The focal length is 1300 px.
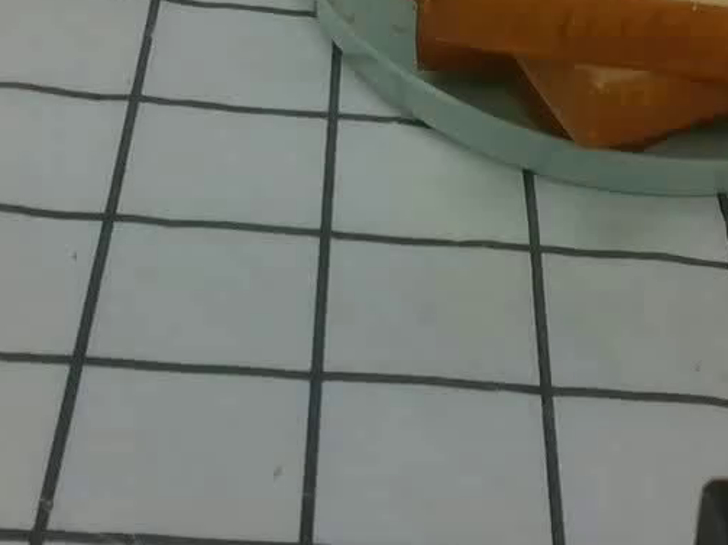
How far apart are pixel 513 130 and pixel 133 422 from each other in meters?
0.114

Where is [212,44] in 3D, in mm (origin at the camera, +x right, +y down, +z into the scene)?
(-40, -60, 344)

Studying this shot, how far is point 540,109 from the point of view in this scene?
33.0 cm

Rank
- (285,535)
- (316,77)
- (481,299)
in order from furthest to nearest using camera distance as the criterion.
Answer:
(316,77)
(481,299)
(285,535)

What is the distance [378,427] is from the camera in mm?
267

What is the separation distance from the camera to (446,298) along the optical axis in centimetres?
29.3

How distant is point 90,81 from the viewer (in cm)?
32.8

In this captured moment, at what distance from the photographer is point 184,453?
258 millimetres

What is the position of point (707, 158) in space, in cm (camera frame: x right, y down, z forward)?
(8.6, -2.9, 32.4)

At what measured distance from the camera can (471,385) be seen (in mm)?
277

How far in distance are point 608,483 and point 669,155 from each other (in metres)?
0.097

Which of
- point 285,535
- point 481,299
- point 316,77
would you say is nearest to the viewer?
point 285,535

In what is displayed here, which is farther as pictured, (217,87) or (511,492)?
(217,87)

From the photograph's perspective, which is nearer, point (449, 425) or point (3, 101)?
point (449, 425)

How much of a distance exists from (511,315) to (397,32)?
99mm

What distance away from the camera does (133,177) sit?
0.307 metres

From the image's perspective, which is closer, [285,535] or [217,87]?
[285,535]

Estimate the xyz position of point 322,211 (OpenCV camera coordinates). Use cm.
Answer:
(-1.0, -1.4, 30.7)

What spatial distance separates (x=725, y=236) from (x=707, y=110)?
0.031 meters

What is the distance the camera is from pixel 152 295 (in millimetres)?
284

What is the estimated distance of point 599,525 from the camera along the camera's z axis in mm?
257

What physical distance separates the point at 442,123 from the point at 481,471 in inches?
3.82

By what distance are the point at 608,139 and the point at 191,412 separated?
11.7 centimetres
